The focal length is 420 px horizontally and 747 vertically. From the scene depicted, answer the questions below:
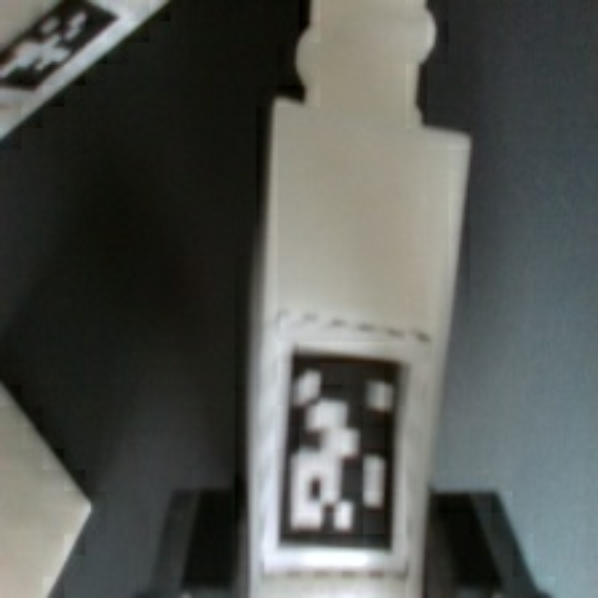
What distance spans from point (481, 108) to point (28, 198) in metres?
0.098

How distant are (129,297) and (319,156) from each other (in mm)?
54

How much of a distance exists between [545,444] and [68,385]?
113 mm

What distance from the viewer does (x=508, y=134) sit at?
9.2 cm

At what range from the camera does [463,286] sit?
9.7 centimetres

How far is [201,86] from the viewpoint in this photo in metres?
0.088

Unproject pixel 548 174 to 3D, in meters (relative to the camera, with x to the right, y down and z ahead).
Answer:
(0.054, -0.015, 0.094)

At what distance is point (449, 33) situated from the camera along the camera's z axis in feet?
0.293

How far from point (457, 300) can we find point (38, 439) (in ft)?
0.316

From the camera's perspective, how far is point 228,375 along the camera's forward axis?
9.7 centimetres

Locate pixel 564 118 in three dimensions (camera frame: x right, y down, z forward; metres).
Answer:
(0.057, -0.022, 0.092)

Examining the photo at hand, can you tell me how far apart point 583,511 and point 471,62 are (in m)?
0.069

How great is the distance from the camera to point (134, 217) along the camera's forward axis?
0.092m

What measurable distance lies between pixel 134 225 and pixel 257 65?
0.033 m

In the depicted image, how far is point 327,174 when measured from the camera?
0.199ft

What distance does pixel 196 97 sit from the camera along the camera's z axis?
8.9 cm

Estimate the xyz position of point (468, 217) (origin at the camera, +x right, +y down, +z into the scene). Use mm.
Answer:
(37, -10, 94)

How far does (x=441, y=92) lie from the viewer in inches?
3.57
